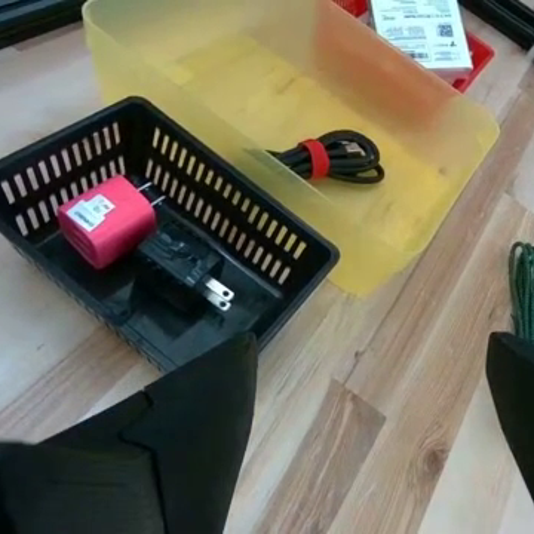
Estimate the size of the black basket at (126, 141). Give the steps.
Actual size ≈ 15.2 cm
Opposite edges: (43, 139), (275, 331)
Size in pixels = √((275 - 43)² + (331 - 139)²) = 301 px
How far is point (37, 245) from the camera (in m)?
0.267
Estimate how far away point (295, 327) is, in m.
0.299
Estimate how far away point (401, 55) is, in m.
0.387
